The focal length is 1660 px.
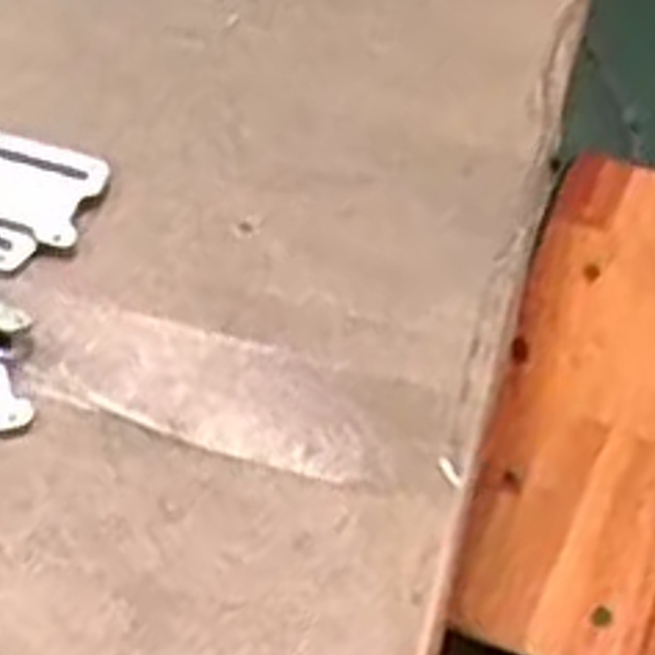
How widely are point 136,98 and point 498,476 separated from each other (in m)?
0.239

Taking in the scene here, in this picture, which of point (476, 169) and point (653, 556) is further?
point (653, 556)

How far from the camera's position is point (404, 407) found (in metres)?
0.548

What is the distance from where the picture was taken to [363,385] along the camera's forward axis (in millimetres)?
550

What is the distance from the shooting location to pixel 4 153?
0.587 meters

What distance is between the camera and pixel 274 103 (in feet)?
2.048

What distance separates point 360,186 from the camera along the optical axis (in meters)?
0.605

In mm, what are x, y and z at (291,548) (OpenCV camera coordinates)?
(-11, 68, 513)

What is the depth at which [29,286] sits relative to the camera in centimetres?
56.1

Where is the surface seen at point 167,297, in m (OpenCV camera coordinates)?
(-0.055, -0.010, 0.568)

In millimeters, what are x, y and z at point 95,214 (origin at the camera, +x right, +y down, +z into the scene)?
(-82, -40, 583)

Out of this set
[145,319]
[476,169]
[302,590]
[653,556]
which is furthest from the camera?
[653,556]

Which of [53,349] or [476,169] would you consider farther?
[476,169]

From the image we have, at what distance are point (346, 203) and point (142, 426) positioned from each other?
0.122 meters

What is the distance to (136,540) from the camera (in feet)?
1.663

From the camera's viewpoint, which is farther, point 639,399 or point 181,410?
point 639,399

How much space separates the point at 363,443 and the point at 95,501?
0.289 feet

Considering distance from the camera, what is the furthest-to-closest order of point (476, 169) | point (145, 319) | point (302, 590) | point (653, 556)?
point (653, 556) > point (476, 169) > point (145, 319) > point (302, 590)

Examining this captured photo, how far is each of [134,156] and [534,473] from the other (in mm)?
244

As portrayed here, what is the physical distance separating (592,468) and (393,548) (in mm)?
246

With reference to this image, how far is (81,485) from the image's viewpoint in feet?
1.688

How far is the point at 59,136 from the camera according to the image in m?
0.609
